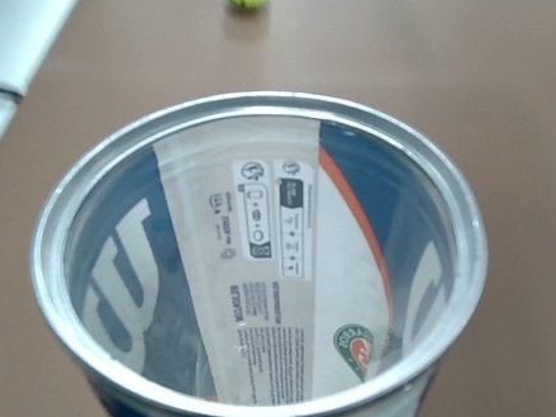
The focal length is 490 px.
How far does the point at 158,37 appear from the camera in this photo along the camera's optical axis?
677 millimetres

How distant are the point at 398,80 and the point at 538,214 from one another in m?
0.24

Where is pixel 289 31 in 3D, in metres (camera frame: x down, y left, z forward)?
(-0.238, -0.016, 0.675)

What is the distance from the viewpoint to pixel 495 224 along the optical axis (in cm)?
45.0

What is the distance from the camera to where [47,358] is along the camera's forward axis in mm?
387

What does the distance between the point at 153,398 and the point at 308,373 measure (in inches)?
4.26

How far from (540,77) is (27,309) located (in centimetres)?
60.9

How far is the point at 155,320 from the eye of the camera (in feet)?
0.49

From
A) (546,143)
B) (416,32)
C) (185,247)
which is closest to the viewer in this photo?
(185,247)

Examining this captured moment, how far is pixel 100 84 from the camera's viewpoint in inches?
24.20

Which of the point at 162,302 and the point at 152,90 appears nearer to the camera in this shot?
the point at 162,302

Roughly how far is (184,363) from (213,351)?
0.01m

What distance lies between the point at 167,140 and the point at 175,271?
0.134 ft

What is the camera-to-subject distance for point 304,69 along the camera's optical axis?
24.36 inches

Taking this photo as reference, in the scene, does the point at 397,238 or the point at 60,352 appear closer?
the point at 397,238

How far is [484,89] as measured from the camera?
22.81 inches

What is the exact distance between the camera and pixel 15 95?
23.79 inches

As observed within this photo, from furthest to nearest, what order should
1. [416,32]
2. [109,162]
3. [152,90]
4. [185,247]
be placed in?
[416,32] > [152,90] > [185,247] > [109,162]

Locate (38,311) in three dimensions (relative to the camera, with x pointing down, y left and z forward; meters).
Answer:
(0.086, 0.199, 0.415)

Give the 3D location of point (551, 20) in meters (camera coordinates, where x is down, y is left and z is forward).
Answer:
(-0.260, -0.379, 0.670)

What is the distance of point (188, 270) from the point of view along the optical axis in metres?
0.15

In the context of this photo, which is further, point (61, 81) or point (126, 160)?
point (61, 81)
